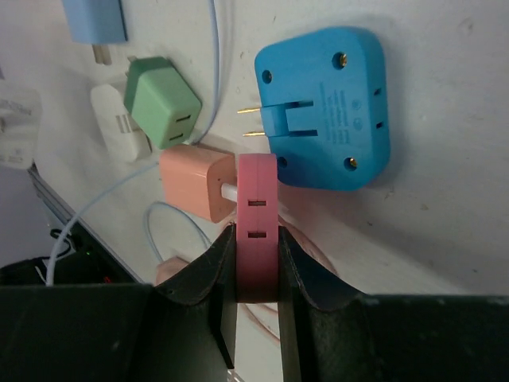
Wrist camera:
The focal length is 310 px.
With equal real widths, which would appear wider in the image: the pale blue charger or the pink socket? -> the pink socket
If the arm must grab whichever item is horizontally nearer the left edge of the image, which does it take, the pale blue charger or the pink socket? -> the pale blue charger
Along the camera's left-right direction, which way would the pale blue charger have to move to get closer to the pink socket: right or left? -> right
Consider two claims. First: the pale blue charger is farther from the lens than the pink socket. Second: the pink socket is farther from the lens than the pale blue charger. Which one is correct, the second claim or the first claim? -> the first claim
